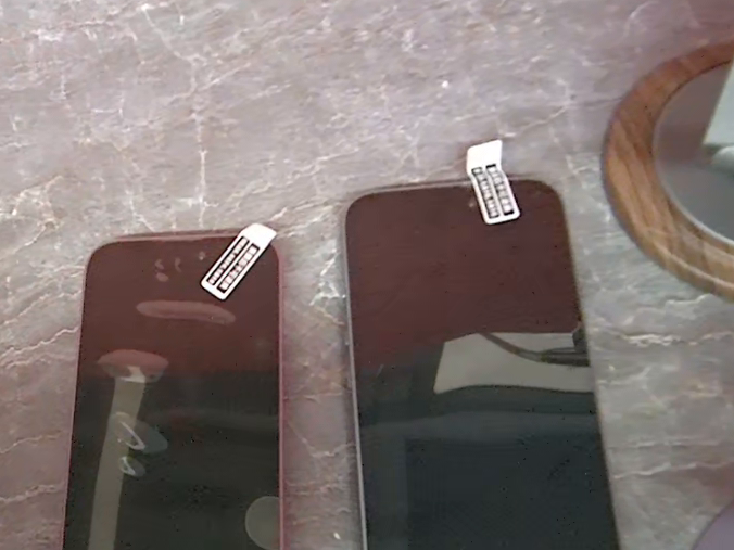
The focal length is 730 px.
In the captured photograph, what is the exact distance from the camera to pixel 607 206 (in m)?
0.296

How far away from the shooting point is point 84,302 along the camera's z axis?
0.247 meters

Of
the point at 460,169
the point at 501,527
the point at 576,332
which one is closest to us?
the point at 501,527

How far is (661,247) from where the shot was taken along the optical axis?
0.930 ft

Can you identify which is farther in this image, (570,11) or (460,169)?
(570,11)

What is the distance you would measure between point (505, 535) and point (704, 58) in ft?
0.579

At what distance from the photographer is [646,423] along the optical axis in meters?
0.261

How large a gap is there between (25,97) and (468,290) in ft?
0.630

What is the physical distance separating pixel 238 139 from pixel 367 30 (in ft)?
0.222

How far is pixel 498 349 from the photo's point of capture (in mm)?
257

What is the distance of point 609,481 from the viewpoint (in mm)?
243

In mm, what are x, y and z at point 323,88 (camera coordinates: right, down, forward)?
(-20, -67, 312)

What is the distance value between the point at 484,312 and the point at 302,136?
0.095m

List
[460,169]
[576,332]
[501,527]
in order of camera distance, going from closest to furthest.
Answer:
[501,527] < [576,332] < [460,169]

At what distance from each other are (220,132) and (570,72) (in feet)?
0.421

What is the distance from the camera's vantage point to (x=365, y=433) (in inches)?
9.45

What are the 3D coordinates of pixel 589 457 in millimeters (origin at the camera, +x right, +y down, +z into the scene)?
(62, 52, 245)

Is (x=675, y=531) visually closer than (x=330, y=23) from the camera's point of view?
Yes

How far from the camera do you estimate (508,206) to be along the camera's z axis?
0.279m

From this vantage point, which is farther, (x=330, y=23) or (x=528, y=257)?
(x=330, y=23)

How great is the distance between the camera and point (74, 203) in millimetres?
277

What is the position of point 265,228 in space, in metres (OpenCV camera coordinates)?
(-0.038, -0.016, 0.280)

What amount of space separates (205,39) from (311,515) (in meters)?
0.191
